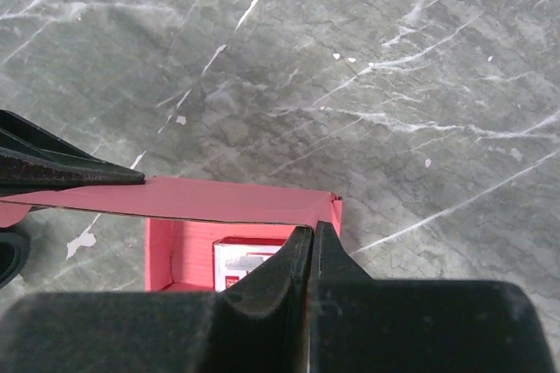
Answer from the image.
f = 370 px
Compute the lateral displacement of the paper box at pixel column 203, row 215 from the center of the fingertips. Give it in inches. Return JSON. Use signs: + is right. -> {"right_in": -2.1}
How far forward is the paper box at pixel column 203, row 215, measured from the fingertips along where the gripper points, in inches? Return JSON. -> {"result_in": 0.6}
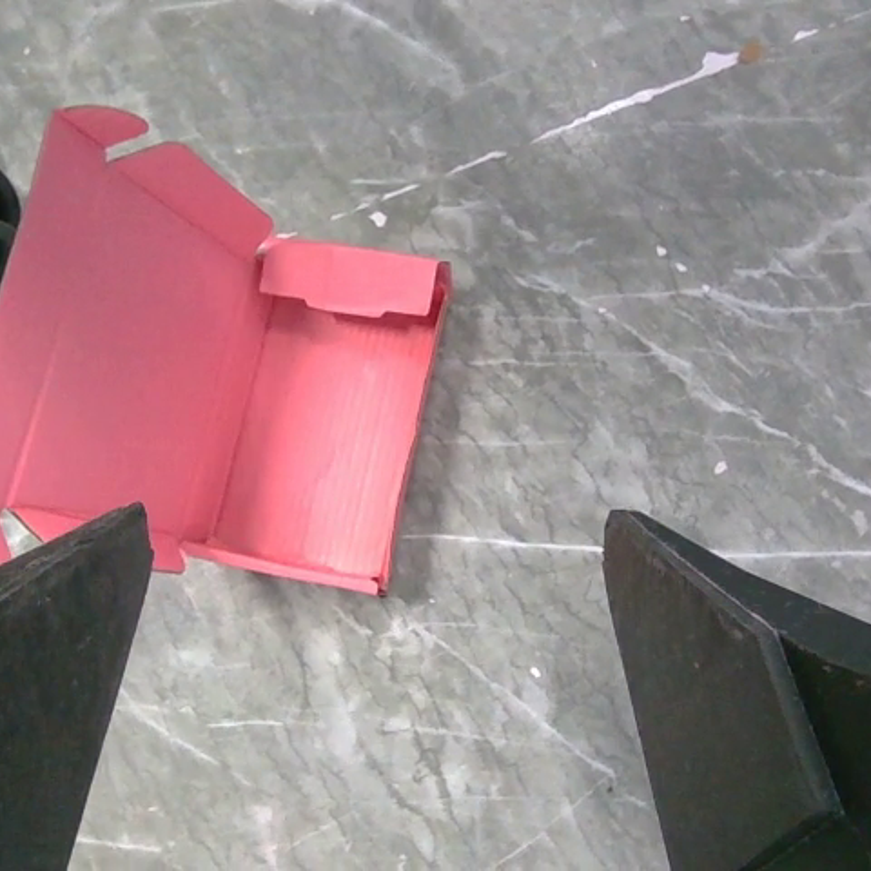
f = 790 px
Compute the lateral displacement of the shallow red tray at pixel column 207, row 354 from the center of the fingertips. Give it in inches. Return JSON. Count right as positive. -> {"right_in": -2.9}
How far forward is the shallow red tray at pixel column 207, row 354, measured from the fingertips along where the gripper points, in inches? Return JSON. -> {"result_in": 5.5}
